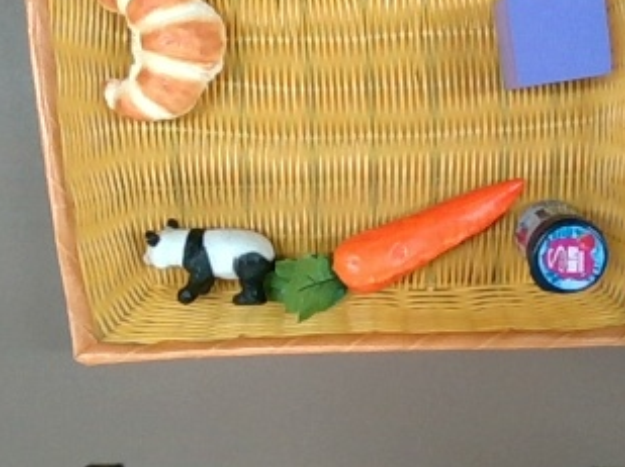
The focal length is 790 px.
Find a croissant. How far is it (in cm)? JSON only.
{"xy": [179, 29], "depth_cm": 49.6}
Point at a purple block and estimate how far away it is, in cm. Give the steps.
Position in the image: (551, 27)
Edge pixels: (497, 41), (607, 24)
Span in the image = √((607 - 497)² + (41 - 24)²) = 111 px
True span ≈ 6.9 cm
Distance from the camera = focal length · true span / span in the image = 790 · 6.9 / 111 = 49.1 cm
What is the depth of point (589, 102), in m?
0.54
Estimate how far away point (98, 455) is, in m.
0.59
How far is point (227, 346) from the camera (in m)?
0.51
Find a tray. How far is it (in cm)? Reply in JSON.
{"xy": [356, 108], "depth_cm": 55.2}
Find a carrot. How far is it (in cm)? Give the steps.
Position in the image: (381, 255)
Edge pixels: (339, 276), (523, 184)
Span in the image = √((523 - 339)² + (276 - 184)²) = 206 px
True span ≈ 14.1 cm
Distance from the camera = focal length · true span / span in the image = 790 · 14.1 / 206 = 54.1 cm
